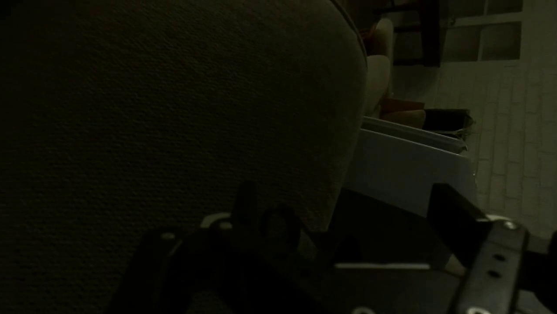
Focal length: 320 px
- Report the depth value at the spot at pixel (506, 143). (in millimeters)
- ~1729 mm
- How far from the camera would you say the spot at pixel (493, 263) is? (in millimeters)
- ~88 mm
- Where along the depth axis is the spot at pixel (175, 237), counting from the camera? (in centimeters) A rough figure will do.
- ~11 cm
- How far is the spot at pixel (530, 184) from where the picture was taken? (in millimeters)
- ~1589 mm
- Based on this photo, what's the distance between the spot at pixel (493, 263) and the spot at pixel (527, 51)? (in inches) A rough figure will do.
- ~99 in
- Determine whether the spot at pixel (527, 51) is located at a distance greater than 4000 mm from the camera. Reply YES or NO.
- NO
